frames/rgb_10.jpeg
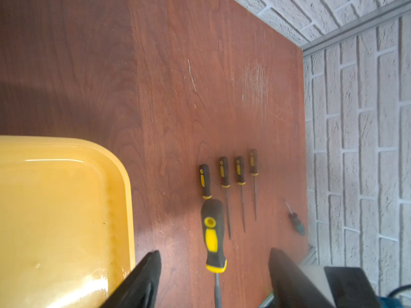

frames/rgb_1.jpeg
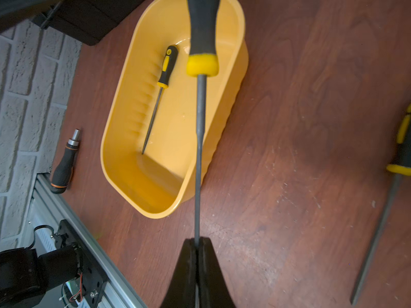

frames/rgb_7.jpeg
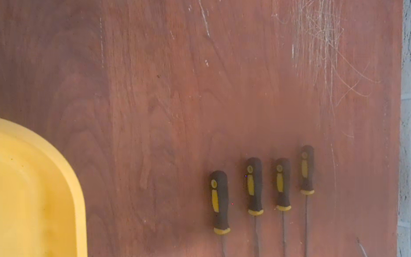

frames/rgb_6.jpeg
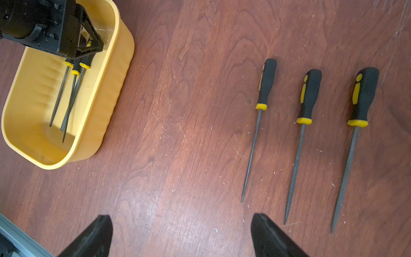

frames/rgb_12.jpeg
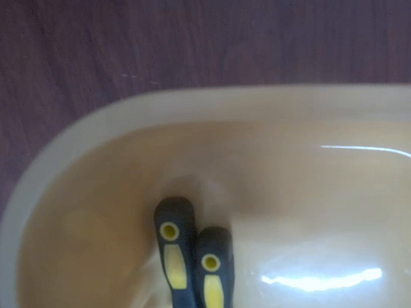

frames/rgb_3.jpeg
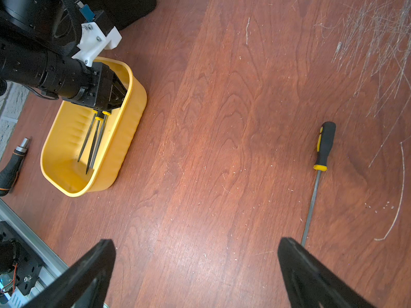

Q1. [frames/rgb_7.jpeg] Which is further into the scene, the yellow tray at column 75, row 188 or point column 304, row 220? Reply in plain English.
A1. It would be point column 304, row 220.

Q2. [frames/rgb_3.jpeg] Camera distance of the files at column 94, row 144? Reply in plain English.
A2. Looks like 37.2 cm.

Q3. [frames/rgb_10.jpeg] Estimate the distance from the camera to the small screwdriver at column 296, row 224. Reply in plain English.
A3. Maybe 55.7 cm.

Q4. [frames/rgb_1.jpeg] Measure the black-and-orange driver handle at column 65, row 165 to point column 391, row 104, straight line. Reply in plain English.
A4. Looks like 55.9 cm.

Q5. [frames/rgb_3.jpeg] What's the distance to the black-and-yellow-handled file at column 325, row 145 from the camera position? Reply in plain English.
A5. It's 22.9 cm away.

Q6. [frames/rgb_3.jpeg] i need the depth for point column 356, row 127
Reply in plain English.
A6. Point column 356, row 127 sits about 23.8 cm away.

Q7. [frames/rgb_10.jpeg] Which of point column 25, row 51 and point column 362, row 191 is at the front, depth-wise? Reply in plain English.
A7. Point column 25, row 51.

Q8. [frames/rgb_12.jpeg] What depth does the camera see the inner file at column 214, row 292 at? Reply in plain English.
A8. Roughly 11.3 cm.

